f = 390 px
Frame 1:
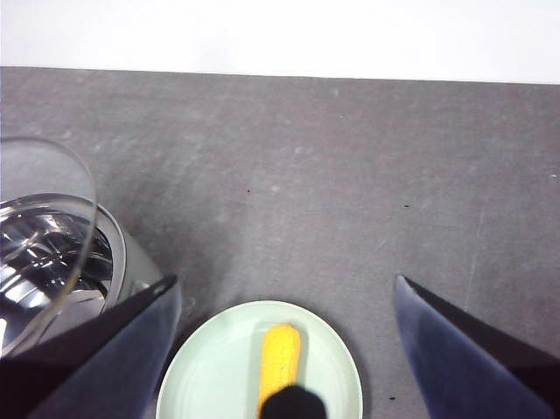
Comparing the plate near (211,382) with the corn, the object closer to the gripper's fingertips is the corn.
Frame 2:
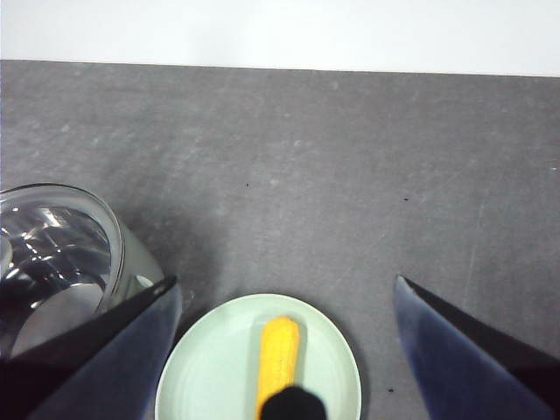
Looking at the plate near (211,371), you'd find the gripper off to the right in this shot.
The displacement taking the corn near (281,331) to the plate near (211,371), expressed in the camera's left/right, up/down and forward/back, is 7.3 cm left, 4.7 cm down and 1.9 cm forward.
